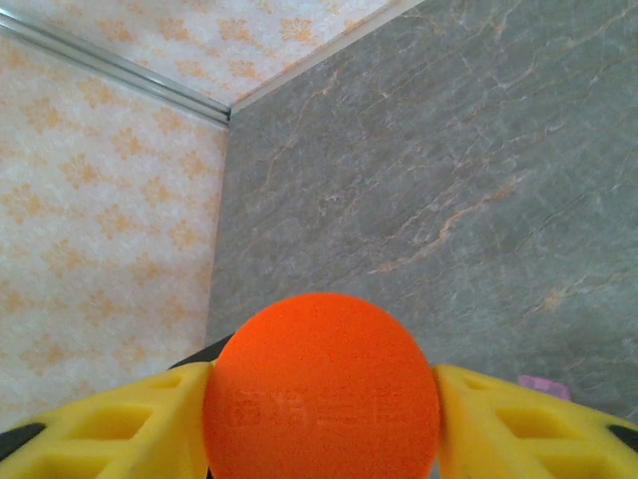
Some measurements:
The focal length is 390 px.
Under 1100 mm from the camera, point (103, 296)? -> Yes.
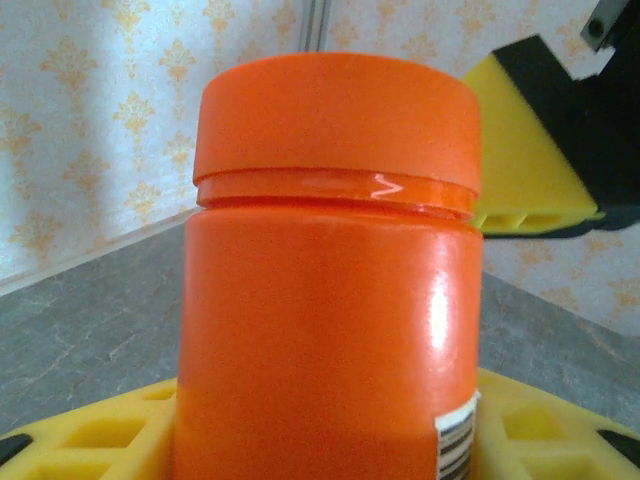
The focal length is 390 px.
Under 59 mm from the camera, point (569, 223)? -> No.
